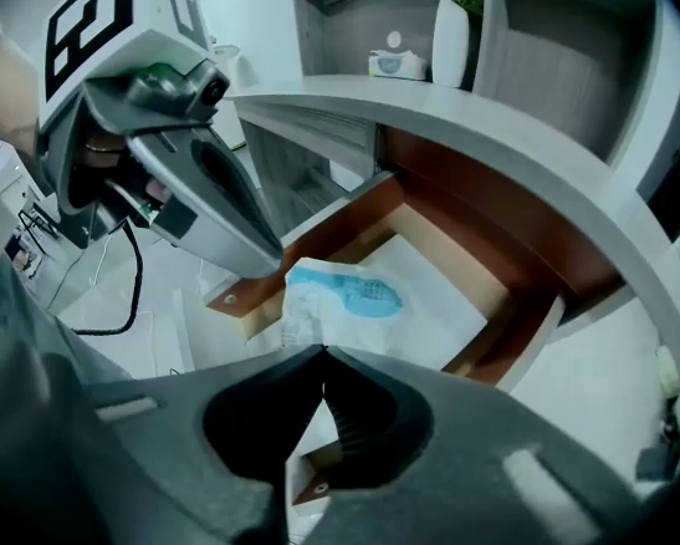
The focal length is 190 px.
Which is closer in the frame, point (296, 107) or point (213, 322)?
point (213, 322)

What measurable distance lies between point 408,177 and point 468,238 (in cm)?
8.6

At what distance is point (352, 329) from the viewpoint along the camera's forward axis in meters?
0.128

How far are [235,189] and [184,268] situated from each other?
94.4 centimetres

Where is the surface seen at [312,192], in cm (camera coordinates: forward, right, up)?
(75.9, -11.7, 34.6)

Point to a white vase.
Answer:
(448,39)

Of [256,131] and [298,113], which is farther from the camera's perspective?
[256,131]

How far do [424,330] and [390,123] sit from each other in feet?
0.492

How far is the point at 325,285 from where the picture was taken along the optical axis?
0.137 metres

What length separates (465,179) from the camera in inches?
4.44

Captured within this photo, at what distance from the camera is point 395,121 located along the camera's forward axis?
0.076 m

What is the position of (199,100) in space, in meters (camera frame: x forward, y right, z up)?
(0.061, -0.076, 0.092)

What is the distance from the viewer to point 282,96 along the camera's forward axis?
0.444 ft

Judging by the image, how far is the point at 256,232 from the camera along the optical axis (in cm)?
9.9

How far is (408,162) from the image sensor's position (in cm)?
14.4

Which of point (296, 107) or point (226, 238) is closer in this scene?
point (226, 238)

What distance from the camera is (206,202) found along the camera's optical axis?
6.6 centimetres
